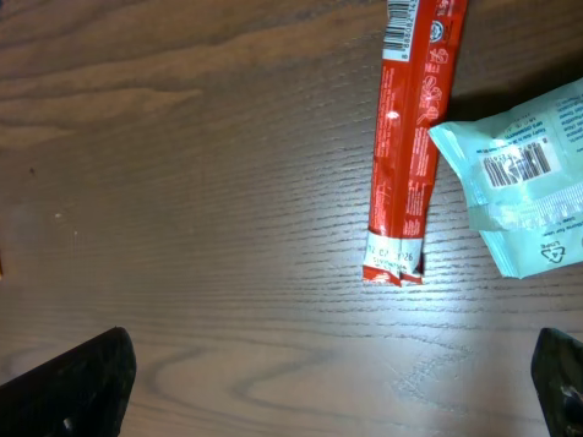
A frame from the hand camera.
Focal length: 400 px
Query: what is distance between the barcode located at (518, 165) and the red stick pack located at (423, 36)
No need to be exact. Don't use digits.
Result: Six centimetres
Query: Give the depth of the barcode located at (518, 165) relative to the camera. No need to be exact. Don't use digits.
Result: Sixteen centimetres
